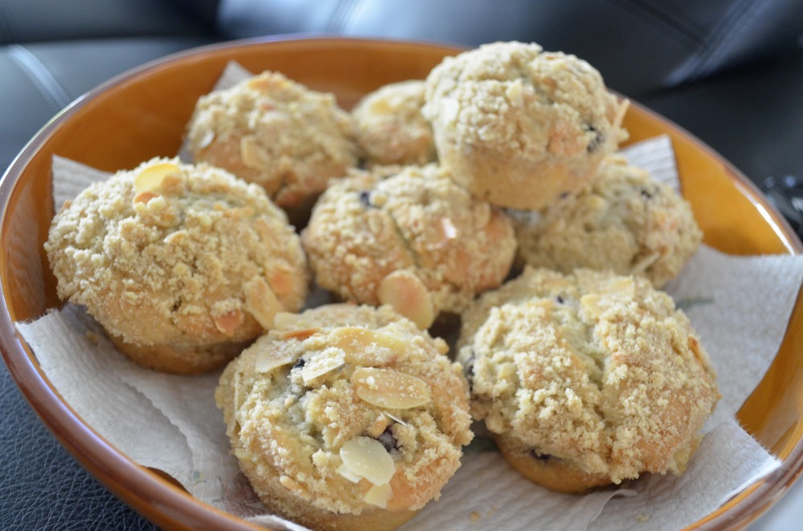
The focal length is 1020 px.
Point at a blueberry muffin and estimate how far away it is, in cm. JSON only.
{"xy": [586, 378], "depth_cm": 26.9}
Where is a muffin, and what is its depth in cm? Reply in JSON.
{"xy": [177, 262], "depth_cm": 27.2}
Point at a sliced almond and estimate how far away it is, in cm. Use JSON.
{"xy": [390, 388], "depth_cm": 25.8}
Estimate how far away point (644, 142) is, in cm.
37.0
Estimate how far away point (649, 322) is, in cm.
27.8
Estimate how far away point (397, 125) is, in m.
0.343
